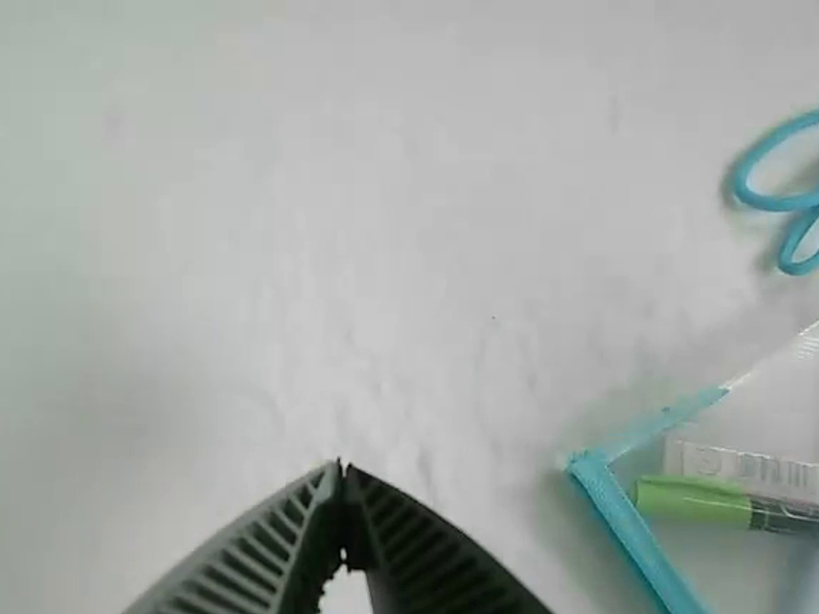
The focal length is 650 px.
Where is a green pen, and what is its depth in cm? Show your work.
Location: (682, 498)
Edges: (731, 525), (736, 487)
Size in pixels = √((736 − 731)² + (525 − 487)²) = 38 px
Real size ≈ 1.4 cm
Distance = focal length × real size / size in pixels = 650 × 1.4 / 38 = 23.9 cm
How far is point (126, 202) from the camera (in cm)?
31.2
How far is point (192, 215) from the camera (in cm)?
30.6
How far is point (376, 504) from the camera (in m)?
0.121
